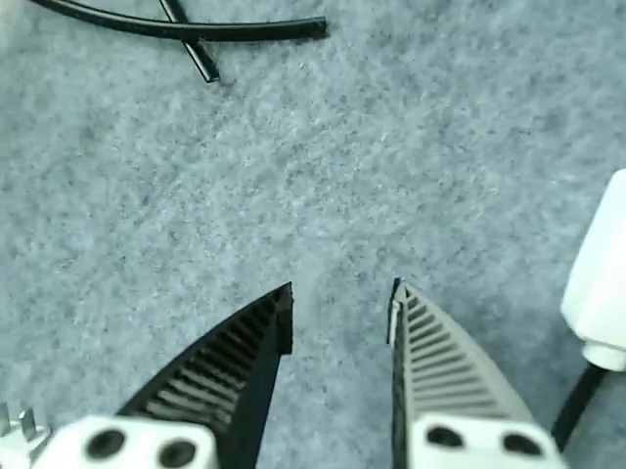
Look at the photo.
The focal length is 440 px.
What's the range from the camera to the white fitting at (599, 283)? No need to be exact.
121 millimeters
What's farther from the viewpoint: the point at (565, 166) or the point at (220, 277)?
The point at (220, 277)
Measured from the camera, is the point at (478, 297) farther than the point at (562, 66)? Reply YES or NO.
YES
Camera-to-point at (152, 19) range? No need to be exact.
137 millimeters
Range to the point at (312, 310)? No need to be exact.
158 millimeters
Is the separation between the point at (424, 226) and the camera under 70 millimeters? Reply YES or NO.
NO
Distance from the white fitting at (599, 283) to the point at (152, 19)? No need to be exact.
152 millimeters
